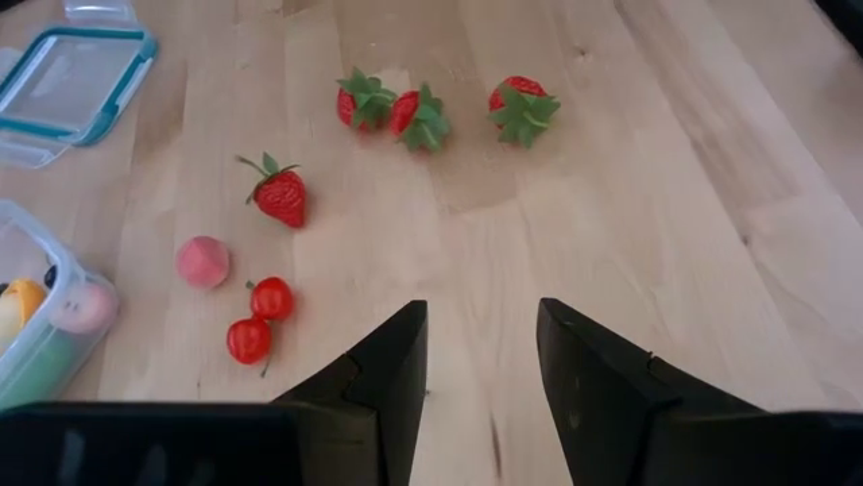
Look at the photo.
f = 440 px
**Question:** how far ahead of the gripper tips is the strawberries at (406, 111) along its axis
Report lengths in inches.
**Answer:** ~6.7 inches

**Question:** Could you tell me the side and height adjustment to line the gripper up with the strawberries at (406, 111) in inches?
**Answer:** 1.1 inches left / 1.7 inches up

